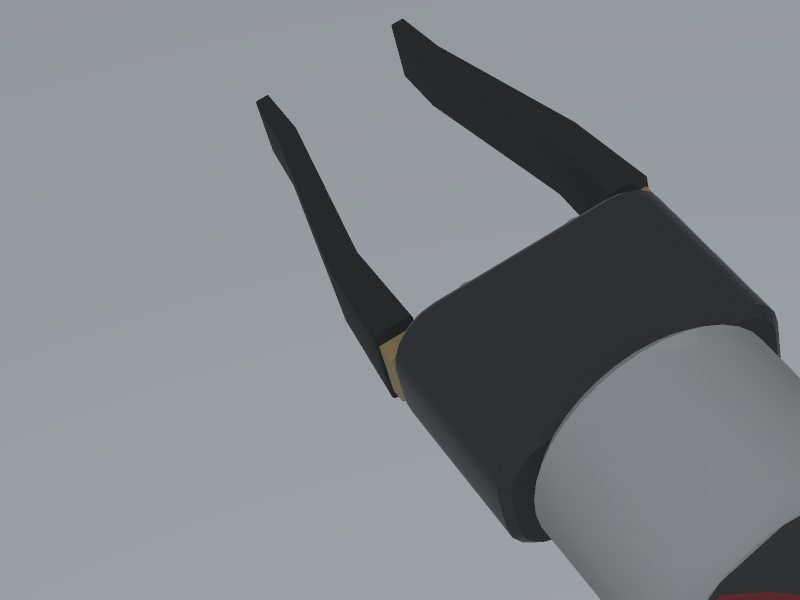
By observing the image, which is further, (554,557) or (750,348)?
(554,557)

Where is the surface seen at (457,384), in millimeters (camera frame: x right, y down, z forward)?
(15, 21, 526)

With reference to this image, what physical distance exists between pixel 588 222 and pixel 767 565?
12.5 cm

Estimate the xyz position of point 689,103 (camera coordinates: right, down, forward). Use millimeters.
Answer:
(128, -87, 916)

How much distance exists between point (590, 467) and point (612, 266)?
64 millimetres

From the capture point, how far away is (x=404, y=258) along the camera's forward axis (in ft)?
2.85

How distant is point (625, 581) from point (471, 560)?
304mm

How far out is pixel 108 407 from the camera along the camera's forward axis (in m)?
0.83

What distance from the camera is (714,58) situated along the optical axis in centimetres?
93.1

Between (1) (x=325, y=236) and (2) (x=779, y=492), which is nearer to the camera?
(2) (x=779, y=492)

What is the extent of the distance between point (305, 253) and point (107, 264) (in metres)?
0.08

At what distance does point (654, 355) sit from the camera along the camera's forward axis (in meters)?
0.50

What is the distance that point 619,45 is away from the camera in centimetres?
93.5

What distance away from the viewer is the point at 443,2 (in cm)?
94.8

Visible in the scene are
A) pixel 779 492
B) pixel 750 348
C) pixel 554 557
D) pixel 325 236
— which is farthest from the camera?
pixel 554 557

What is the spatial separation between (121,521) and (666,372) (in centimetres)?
35.3

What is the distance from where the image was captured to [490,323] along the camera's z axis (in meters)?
0.53

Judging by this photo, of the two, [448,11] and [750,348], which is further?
[448,11]

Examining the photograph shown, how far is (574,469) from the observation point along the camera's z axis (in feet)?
1.64

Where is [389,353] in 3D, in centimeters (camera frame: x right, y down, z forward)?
(-0.3, 1.4, 55.0)

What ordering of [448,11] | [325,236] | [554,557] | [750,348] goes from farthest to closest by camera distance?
[448,11]
[554,557]
[325,236]
[750,348]

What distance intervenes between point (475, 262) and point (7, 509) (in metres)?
0.22

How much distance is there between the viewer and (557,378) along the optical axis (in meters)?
0.52
